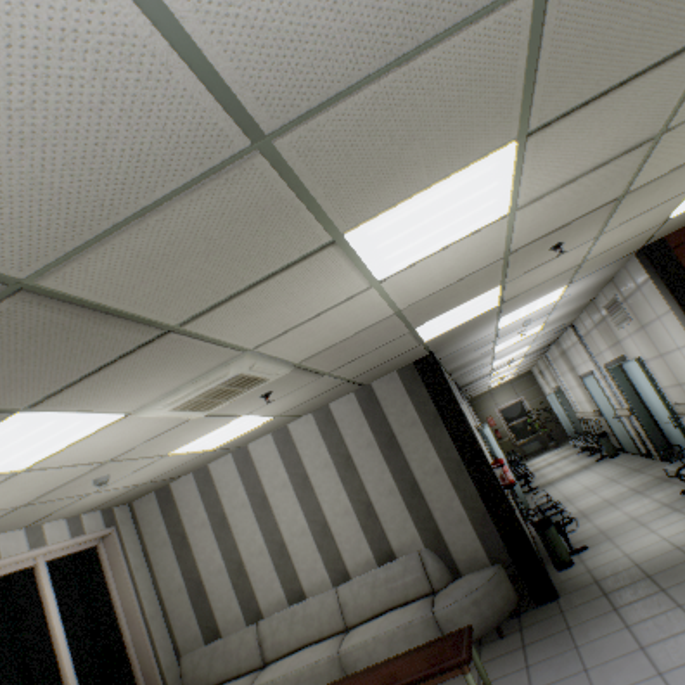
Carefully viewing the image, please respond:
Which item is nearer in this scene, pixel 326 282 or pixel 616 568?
pixel 326 282

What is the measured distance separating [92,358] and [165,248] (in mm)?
1011

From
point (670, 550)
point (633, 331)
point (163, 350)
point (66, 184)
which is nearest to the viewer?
point (66, 184)

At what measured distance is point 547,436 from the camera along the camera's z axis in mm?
23101

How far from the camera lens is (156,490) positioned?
828 centimetres

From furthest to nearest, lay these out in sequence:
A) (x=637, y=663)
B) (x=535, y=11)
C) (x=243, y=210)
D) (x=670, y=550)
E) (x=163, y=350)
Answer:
1. (x=670, y=550)
2. (x=637, y=663)
3. (x=163, y=350)
4. (x=243, y=210)
5. (x=535, y=11)

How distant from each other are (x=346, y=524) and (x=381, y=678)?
2.39 m

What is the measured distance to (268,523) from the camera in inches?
307

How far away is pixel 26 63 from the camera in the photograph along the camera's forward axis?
46.3 inches

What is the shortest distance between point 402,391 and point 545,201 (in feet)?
14.1

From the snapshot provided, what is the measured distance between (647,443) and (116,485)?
414 inches

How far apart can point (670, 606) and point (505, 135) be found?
493cm

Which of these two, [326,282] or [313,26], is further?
[326,282]

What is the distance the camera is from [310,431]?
7828mm

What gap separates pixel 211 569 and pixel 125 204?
7.20m

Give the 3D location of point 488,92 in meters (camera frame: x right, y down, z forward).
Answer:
(0.57, -0.97, 2.10)

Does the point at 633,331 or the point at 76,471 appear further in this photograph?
the point at 633,331

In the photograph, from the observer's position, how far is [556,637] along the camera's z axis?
579 centimetres

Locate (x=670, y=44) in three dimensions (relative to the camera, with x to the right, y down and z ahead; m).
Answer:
(1.44, -1.31, 2.37)

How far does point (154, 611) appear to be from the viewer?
7884mm

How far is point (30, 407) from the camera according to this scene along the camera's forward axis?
3.10 meters

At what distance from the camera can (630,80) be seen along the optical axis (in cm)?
253

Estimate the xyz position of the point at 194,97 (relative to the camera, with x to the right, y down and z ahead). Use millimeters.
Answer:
(-407, -676, 1479)
